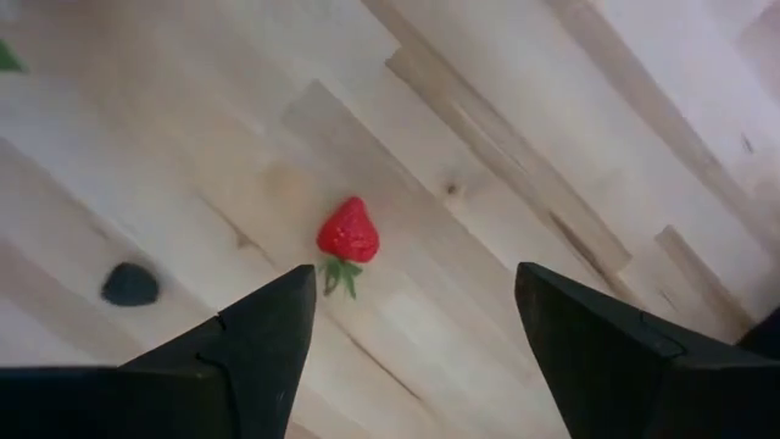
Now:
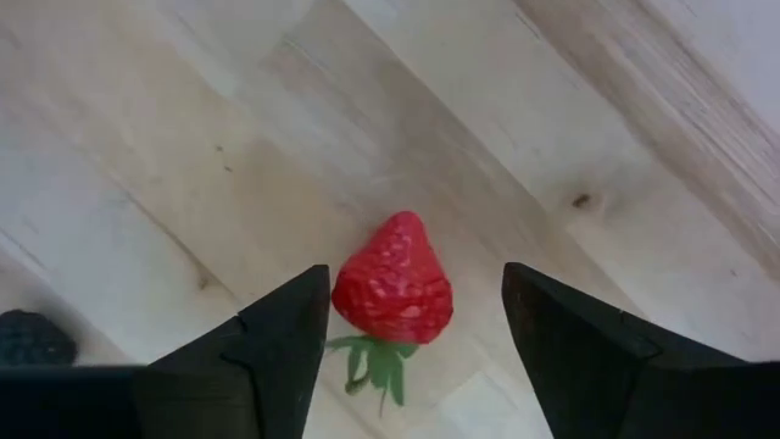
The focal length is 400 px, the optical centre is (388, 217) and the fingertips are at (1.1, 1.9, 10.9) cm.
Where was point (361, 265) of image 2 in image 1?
[332, 222]
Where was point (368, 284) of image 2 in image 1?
[336, 231]
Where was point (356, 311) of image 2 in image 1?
[329, 244]
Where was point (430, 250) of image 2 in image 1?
[370, 214]
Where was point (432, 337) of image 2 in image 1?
[368, 258]
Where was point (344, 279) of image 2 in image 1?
[328, 228]
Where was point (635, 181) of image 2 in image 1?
[479, 180]
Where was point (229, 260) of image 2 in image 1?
[259, 230]
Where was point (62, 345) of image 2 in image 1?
[152, 282]
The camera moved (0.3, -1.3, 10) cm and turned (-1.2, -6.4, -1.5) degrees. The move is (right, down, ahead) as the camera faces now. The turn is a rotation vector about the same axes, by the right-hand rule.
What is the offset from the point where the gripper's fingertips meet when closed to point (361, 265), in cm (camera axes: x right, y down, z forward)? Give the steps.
Match in image 1: (332, 222)
Lens distortion: small
Corrected for the turn = (332, 222) rotated by (1.2, 6.4, 1.5) degrees = (377, 213)
Disparity in y = 213 - 265 = -52 px
Pixels from centre = 213 - 217 = -4 px
Depth = (focal length × move down - pixels from centre × move ahead) / disparity = (400 × (-1.3) - (-4) × 10) / (-52) = (-520 - (-40)) / (-52) = -480 / (-52) = 9.2 cm
Right of the camera = (x - centre x) × depth / focal length = (361 - 388) × 9.2 / 400 = -0.6 cm
Down from the camera = (y - centre y) × depth / focal length = (265 - 217) × 9.2 / 400 = 1.1 cm
Offset = (right, down, depth) - fingertips = (-0.6, 1.1, 9.2) - (1.1, 1.9, 10.9) = (-1.7, -0.8, -1.7) cm
Would the fingertips close on that exact spot? maybe
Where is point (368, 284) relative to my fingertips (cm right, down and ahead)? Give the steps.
Match in image 1: (336, 231)
Lens distortion: small
Corrected for the turn = (336, 231) rotated by (1.2, 6.4, 1.5) degrees = (381, 222)
Disparity in y = 222 - 284 = -62 px
Pixels from centre = 222 - 217 = 5 px
Depth = (focal length × move down - pixels from centre × move ahead) / disparity = (400 × (-1.3) - 5 × 10) / (-62) = (-520 - 50) / (-62) = -570 / (-62) = 9.2 cm
Right of the camera = (x - centre x) × depth / focal length = (368 - 388) × 9.2 / 400 = -0.5 cm
Down from the camera = (y - centre y) × depth / focal length = (284 - 217) × 9.2 / 400 = 1.5 cm
Offset = (right, down, depth) - fingertips = (-0.5, 1.5, 9.2) - (1.1, 1.9, 10.9) = (-1.6, -0.4, -1.7) cm
Would the fingertips close on that exact spot? yes
